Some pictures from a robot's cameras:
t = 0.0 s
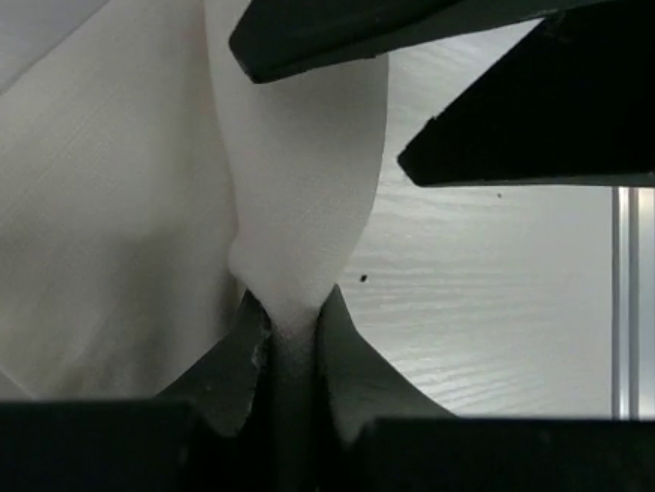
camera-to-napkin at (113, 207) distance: 13 centimetres
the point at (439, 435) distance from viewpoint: 4 centimetres
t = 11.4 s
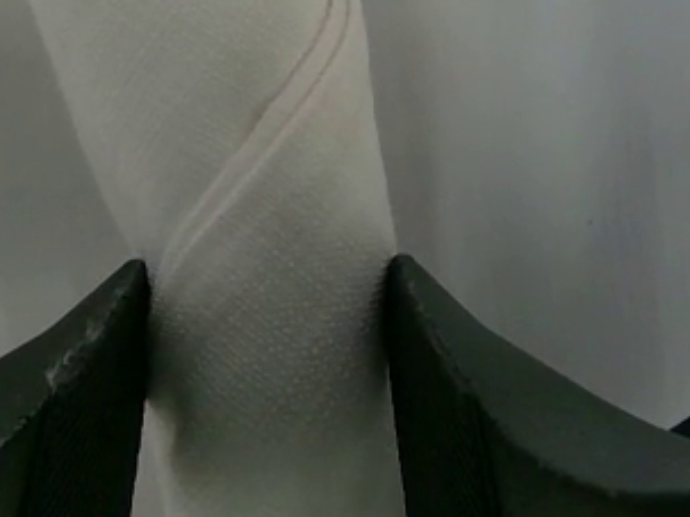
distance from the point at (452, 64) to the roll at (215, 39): 6 centimetres
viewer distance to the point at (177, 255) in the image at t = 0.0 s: 14 centimetres
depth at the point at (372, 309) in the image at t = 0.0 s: 18 centimetres
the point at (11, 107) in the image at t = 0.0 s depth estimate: 11 centimetres
